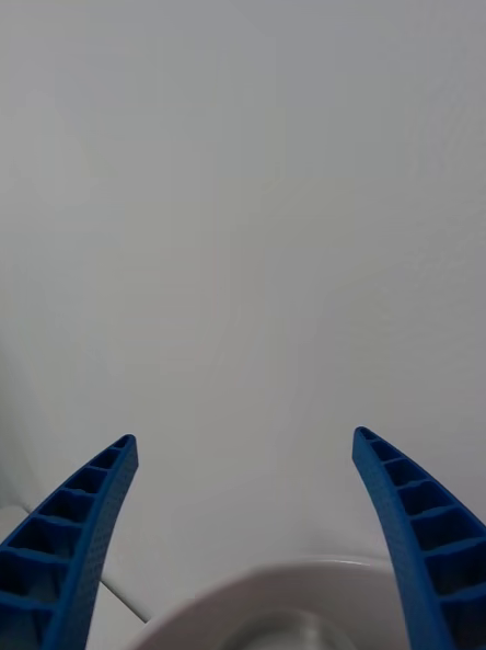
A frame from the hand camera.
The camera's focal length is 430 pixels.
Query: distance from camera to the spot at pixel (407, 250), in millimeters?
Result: Approximately 169 mm.
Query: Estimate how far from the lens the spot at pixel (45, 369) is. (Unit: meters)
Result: It's 0.449 m away.
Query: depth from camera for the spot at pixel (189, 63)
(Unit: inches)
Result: Maybe 8.5 in.
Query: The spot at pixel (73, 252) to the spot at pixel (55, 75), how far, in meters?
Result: About 0.125 m apart.
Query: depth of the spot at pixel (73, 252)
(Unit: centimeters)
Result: Roughly 33.9 cm.
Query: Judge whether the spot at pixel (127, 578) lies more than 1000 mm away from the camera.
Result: No.
